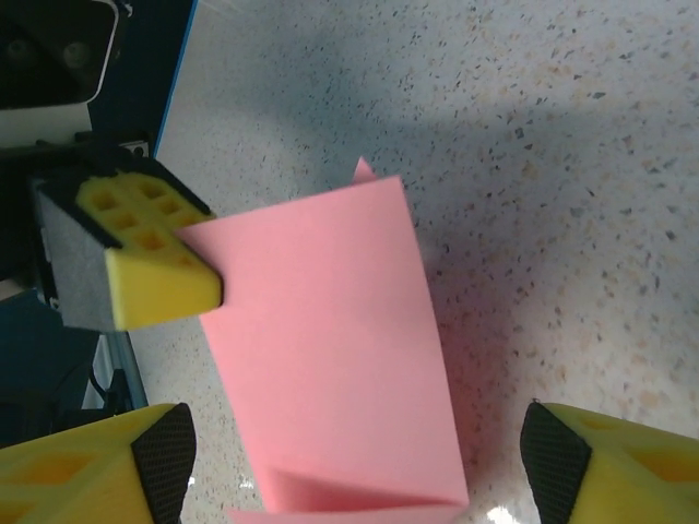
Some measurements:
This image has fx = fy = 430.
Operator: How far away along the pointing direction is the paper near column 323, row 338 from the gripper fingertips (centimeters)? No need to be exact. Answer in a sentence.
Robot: In the pointing direction, the distance still to close between the jaws and the paper near column 323, row 338 is 5 cm.
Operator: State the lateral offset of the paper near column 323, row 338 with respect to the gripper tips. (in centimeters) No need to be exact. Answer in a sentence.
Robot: The horizontal offset in the image from the tool tip to the paper near column 323, row 338 is 1 cm to the left.
